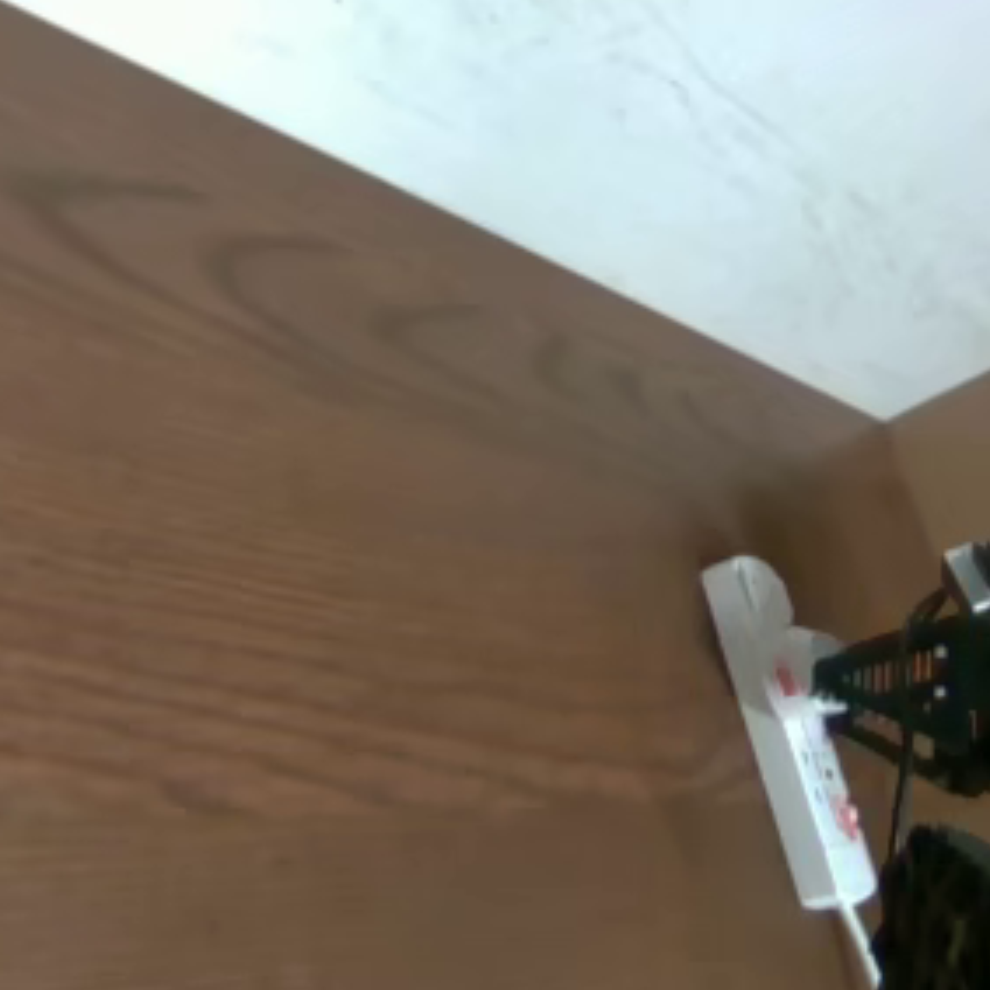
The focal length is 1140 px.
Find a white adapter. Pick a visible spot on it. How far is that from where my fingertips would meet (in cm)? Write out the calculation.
Where the fingertips would meet: pixel (352, 889), depth ≈ 9.5 cm
White adapter: pixel (767, 645), depth ≈ 67.1 cm
Ahead = object depth - fingertip depth = 67.1 - 9.5 = 57.6 cm
Right of the fingertips ≈ 24.0 cm
Down from the fingertips ≈ 6.0 cm
Total distance = sqrt(ahead^2 + right^2 + down^2) = sqrt(57.6^2 + 24.0^2 + 6.0^2) = 62.7 cm
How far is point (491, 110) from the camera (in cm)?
62.0
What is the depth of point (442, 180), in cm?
66.3
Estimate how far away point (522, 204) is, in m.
0.70
